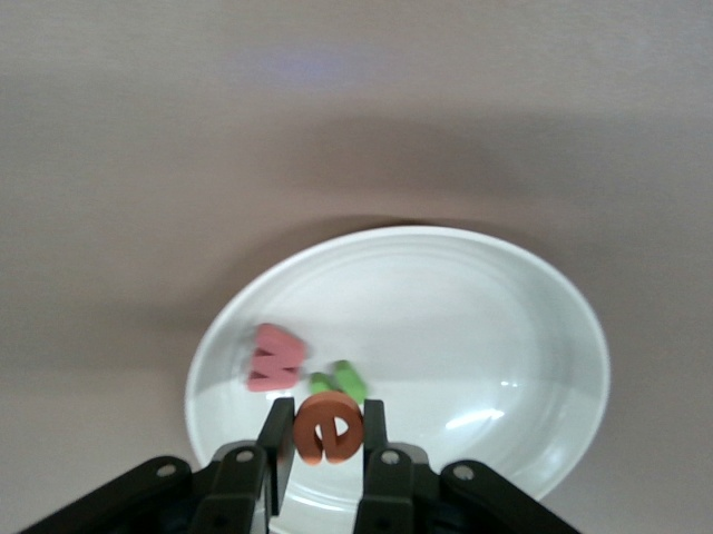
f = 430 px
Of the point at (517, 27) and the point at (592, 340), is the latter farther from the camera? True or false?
True
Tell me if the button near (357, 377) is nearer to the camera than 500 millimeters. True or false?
I don't see a button.
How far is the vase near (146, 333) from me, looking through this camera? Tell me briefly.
I can't answer that: there isn't a vase in the photo.
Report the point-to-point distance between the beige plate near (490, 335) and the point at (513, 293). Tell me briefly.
I'd say 27 millimeters.
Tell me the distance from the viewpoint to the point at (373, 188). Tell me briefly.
Maybe 183 millimeters.
